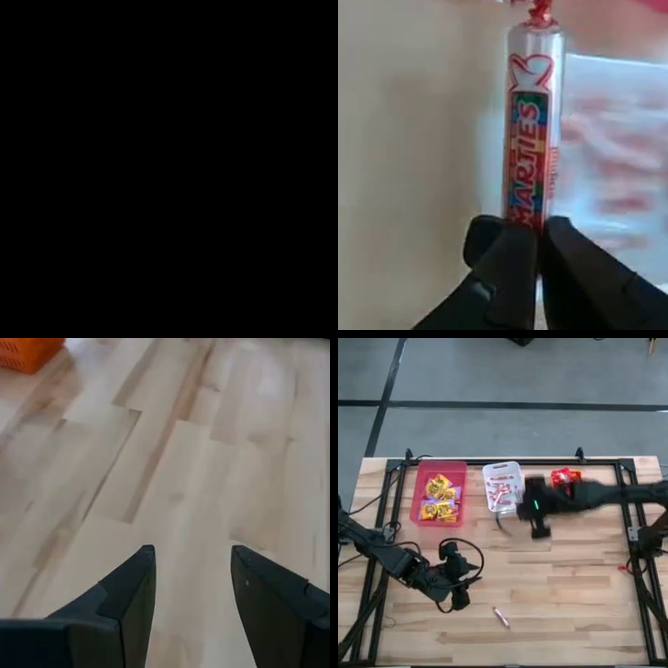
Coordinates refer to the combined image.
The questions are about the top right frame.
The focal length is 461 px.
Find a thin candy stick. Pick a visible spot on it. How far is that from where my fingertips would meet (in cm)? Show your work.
Where the fingertips would meet: pixel (546, 242), depth: about 10.9 cm
Thin candy stick: pixel (532, 97), depth: about 10.6 cm
Ahead = object depth - fingertip depth = 10.6 - 10.9 = -0.3 cm
Right of the fingertips: about -0.4 cm
Down from the fingertips: about -3.4 cm
Total distance = sqrt(ahead^2 + right^2 + down^2) = sqrt((-0.3)^2 + (-0.4)^2 + (-3.4)^2) = 3.4 cm
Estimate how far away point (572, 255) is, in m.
0.085
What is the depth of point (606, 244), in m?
0.318
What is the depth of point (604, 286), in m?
0.072
